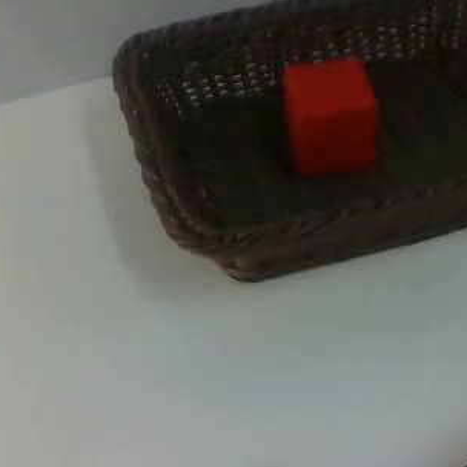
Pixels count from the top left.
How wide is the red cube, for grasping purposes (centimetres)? 5.5
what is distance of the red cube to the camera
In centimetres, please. 56.3
